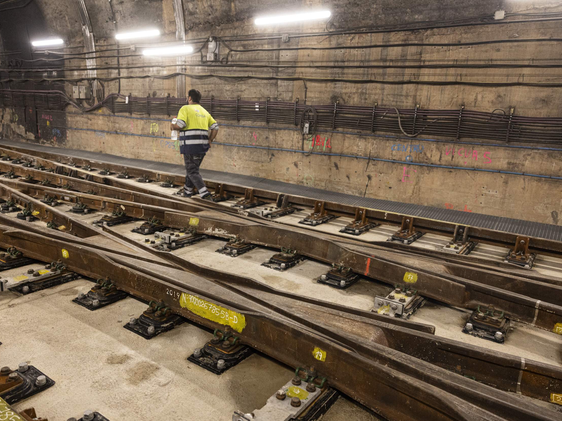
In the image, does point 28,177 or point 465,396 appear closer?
point 465,396

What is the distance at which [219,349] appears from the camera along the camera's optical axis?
2812 mm

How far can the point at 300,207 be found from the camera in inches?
312

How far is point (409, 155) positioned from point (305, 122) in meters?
2.68

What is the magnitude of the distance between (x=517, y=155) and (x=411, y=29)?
3367 mm

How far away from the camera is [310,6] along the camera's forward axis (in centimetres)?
982

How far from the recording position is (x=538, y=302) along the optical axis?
3.55 m

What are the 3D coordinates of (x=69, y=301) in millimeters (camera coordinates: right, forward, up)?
(-1847, 3506, -798)

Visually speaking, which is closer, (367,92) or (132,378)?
(132,378)

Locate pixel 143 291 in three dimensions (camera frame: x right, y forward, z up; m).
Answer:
(-1.15, 3.40, -0.68)

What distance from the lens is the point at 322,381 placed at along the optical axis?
240cm

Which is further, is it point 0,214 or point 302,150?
point 302,150

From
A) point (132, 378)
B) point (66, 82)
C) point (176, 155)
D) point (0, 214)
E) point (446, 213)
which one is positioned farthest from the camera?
point (66, 82)

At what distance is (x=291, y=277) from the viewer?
4.74 metres

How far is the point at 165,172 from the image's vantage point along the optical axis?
10768 mm

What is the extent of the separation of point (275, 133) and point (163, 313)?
8205 millimetres

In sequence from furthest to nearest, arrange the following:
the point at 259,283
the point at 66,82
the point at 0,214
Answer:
the point at 66,82, the point at 0,214, the point at 259,283

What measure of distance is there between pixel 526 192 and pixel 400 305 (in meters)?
5.61

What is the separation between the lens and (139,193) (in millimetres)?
7147

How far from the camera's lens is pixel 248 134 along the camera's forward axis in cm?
1135

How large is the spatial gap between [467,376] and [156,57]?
1320 cm

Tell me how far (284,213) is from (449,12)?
5247 millimetres

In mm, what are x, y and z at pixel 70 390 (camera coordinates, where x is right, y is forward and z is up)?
(-1251, 2386, -1069)
